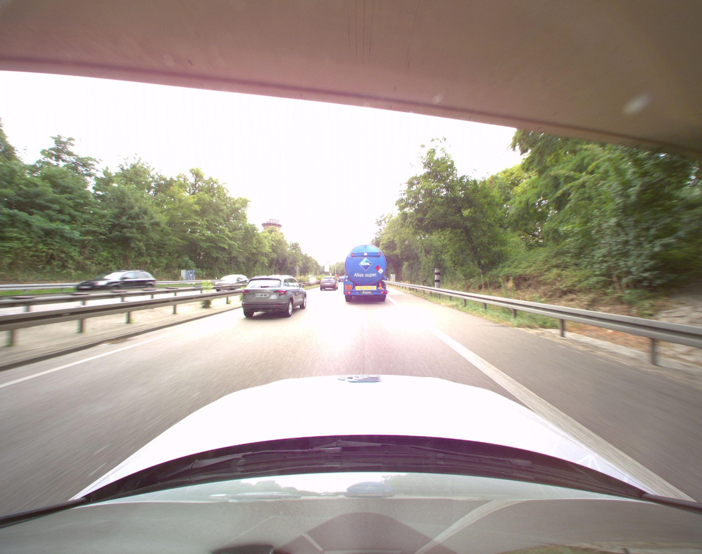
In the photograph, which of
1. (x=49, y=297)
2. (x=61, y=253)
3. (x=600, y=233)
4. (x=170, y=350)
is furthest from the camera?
(x=61, y=253)

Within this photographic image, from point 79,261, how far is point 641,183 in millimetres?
35666

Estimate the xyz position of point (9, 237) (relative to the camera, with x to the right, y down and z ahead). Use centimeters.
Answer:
(-2440, -265, 1850)

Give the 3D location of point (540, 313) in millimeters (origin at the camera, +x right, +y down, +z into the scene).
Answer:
(5042, 1018, 7184)

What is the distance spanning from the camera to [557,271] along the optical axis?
12.0 m

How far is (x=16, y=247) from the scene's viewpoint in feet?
60.0

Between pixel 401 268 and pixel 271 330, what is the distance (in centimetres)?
4607

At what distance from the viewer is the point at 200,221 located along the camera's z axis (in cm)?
3755

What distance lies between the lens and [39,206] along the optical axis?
21.3m

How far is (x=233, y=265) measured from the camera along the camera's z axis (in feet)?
171

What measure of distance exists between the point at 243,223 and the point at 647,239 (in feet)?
176

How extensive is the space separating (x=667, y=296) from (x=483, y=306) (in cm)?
555

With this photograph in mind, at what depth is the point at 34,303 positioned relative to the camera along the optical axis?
22.4 ft

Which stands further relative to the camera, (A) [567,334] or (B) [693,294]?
(B) [693,294]

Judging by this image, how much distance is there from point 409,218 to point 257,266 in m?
54.1

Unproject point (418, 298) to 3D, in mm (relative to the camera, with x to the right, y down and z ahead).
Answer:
(4243, 1552, 17851)

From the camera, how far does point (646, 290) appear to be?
27.8 feet

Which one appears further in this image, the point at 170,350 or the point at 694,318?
the point at 694,318

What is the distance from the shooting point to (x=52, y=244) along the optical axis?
20640mm

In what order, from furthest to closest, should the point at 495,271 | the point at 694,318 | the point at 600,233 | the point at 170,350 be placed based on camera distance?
the point at 495,271, the point at 600,233, the point at 694,318, the point at 170,350

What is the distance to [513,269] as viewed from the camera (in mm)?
15248

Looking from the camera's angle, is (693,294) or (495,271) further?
(495,271)

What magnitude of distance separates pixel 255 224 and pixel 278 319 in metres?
46.8
